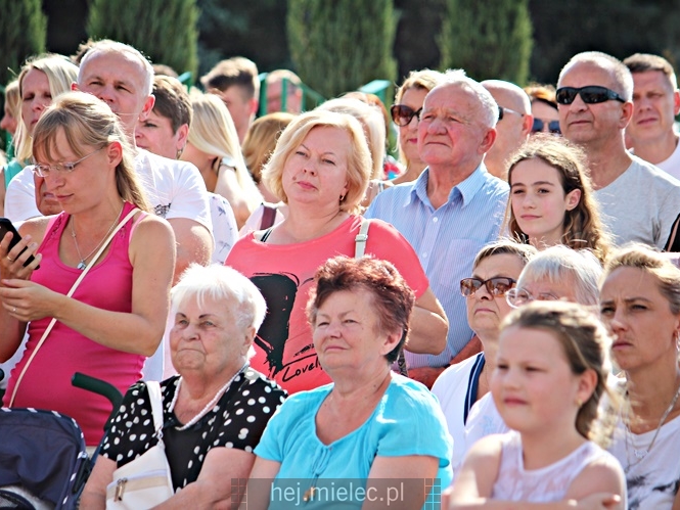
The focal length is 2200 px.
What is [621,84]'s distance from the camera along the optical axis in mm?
10847

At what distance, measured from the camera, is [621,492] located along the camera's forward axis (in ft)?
16.9

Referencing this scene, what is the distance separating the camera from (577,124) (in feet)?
35.3

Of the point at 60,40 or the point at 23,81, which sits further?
the point at 60,40

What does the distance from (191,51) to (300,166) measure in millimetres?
19537

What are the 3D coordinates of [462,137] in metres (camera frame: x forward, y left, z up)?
(10.01, -0.56, 0.53)

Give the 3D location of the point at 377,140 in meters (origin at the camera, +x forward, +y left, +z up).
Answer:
(11.43, -0.20, 0.59)

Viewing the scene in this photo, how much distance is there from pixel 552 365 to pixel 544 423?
0.14 meters

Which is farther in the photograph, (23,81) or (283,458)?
(23,81)

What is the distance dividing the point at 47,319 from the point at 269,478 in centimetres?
143

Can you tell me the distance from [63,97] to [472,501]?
3.30 meters

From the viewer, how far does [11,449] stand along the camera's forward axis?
7.14m

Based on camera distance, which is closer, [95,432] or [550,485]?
[550,485]

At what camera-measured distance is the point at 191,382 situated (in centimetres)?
718

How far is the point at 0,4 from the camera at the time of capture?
2544 centimetres

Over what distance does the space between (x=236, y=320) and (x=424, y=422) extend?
3.39 ft

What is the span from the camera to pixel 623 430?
6404mm

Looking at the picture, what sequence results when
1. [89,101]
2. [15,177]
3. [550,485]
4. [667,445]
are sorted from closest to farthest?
[550,485]
[667,445]
[89,101]
[15,177]

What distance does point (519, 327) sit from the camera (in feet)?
17.2

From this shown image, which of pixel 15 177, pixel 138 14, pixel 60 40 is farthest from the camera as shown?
pixel 60 40

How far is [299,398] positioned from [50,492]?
86cm

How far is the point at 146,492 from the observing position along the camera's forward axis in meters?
6.90

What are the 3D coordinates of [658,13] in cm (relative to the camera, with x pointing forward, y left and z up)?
(4192, -605, 459)
